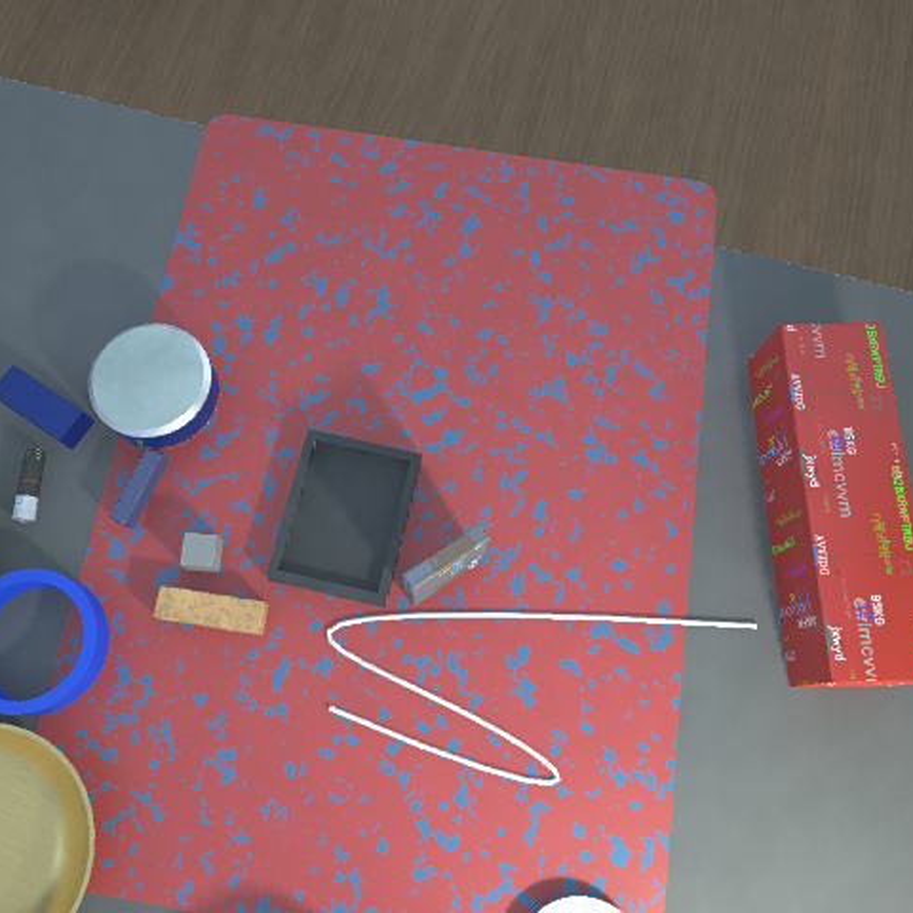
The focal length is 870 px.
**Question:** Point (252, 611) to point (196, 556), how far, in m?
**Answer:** 0.052

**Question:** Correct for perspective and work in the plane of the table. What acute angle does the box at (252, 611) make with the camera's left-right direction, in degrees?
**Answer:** 8

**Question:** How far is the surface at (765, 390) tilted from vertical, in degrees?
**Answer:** 0

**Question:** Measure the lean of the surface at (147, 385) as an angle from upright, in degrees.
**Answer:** 90

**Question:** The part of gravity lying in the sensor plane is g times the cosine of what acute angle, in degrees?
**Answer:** 73

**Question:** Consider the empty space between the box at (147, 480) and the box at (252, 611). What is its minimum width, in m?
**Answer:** 0.049

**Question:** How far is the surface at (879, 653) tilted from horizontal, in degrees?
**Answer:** 0

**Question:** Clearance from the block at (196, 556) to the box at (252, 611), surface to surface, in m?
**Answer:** 0.015

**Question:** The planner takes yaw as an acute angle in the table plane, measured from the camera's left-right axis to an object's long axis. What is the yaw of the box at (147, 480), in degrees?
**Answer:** 68

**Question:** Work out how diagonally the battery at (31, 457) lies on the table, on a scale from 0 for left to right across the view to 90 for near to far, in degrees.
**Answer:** 89

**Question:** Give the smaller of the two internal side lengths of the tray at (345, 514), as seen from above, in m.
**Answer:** 0.069

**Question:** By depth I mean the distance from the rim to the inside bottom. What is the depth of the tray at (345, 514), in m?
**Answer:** 0.008

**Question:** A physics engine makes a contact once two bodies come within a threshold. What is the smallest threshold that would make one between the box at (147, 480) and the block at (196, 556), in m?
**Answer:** 0.040

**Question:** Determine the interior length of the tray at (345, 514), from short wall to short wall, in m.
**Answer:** 0.094

